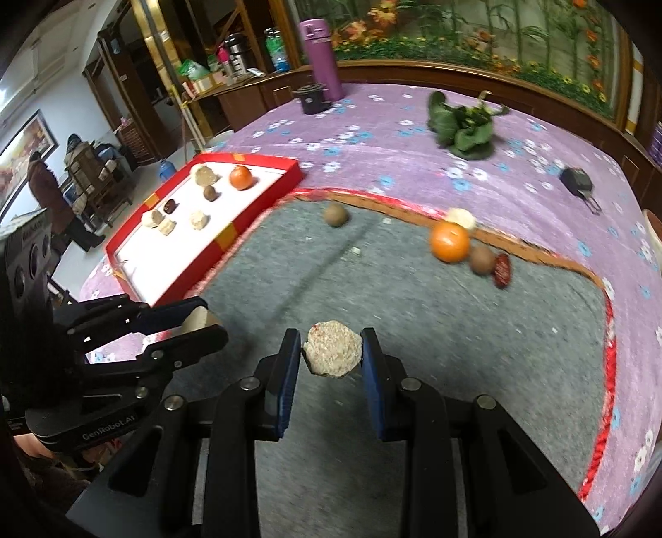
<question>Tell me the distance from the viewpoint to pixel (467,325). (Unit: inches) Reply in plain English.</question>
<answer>Seen from the camera, pixel (467,325) lies at a depth of 6.6 in.</answer>
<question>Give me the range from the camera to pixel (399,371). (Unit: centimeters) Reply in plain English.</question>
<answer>Along the camera's viewing axis, pixel (399,371) is 8.8 cm out.</answer>
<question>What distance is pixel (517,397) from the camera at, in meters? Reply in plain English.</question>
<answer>From the viewpoint of this photo, pixel (517,397) is 0.126 m away.</answer>
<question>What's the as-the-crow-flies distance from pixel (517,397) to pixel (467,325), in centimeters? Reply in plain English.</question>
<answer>The 3D distance between pixel (517,397) and pixel (467,325) comes to 7.0 cm.</answer>
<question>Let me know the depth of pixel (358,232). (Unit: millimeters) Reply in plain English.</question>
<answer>The distance between the lens and pixel (358,232) is 235 mm.</answer>
